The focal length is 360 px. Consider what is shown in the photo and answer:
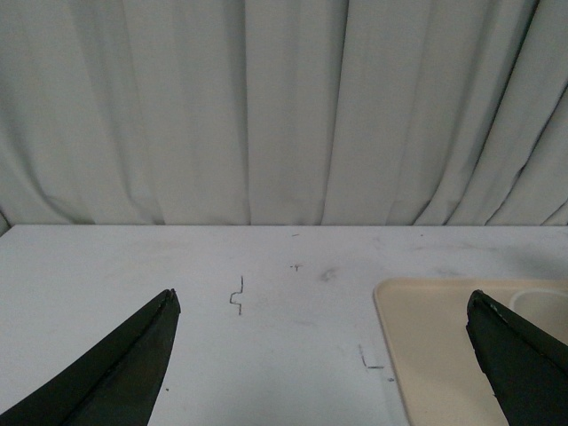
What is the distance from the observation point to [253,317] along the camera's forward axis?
1.403 feet

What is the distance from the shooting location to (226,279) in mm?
485

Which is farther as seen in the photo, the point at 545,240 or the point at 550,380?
the point at 545,240

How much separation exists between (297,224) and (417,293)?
0.215m

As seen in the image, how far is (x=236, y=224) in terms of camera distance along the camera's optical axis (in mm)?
585

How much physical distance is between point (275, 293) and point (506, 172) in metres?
0.387

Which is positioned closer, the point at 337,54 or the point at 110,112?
the point at 337,54

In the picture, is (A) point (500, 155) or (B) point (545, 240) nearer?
(A) point (500, 155)

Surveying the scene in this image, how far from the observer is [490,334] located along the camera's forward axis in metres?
0.089

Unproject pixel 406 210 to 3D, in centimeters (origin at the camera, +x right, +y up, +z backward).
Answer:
(20.3, 1.2, -58.2)

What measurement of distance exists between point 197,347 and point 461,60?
46.9 cm

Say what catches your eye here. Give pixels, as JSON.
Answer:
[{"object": "plate", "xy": [426, 347]}]

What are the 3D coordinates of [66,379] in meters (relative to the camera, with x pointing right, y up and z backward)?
(-0.041, -0.030, -0.066)

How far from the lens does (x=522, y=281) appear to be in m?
0.482

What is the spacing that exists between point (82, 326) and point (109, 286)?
69 millimetres

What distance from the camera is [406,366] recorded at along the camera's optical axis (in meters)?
0.369

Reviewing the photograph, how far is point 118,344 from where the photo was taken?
0.075 metres

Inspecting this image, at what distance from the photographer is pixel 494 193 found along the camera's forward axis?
1.814 feet
